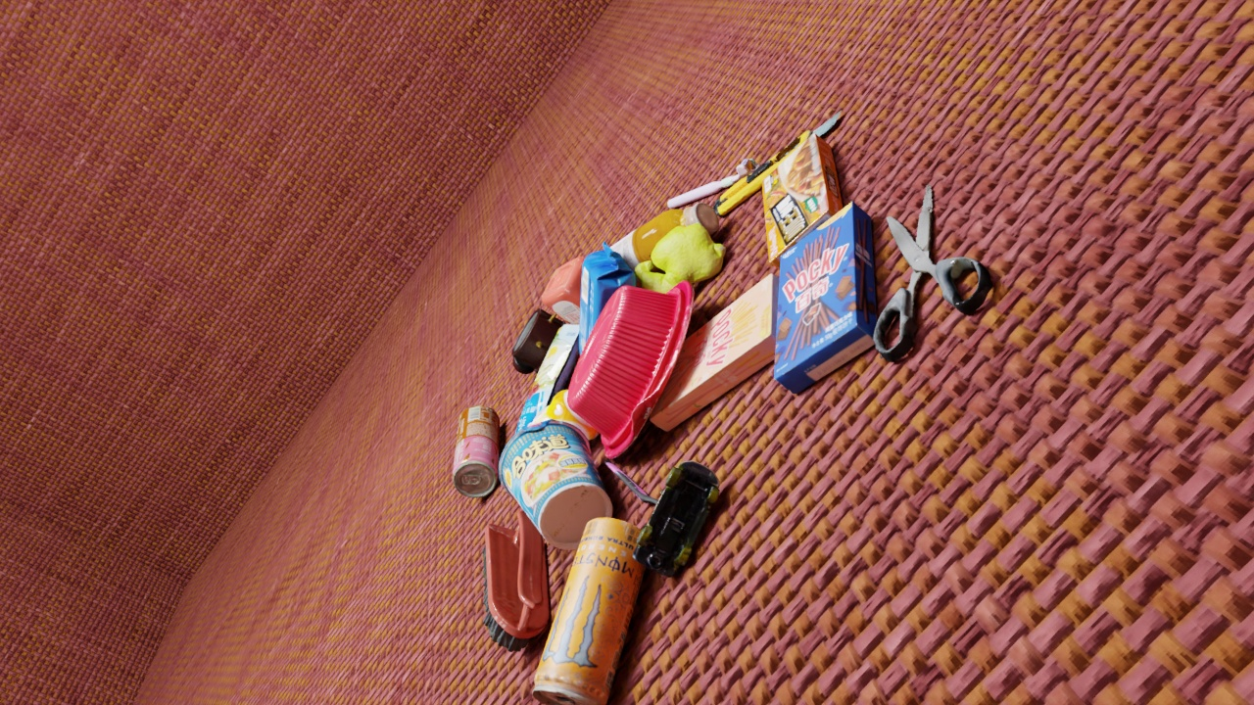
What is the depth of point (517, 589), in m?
0.82
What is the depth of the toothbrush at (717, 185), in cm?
109.5
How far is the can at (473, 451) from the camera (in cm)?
119.1
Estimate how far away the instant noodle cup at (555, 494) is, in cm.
86.3
